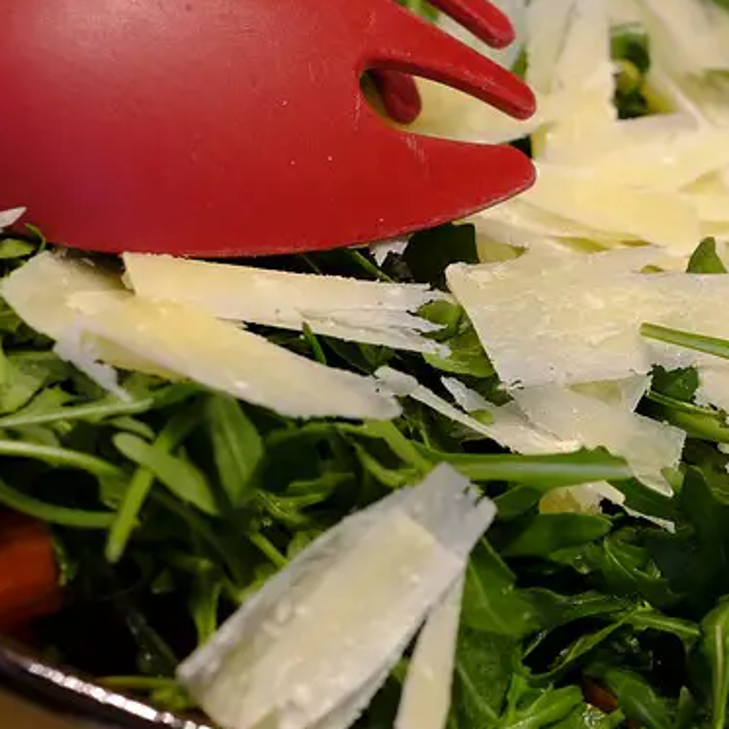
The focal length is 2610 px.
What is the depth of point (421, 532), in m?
0.36
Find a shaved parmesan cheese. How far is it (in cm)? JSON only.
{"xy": [180, 343], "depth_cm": 36.8}
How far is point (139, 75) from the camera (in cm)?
37.8
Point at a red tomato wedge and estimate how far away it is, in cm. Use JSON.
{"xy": [2, 577], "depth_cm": 35.9}
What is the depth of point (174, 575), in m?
0.36
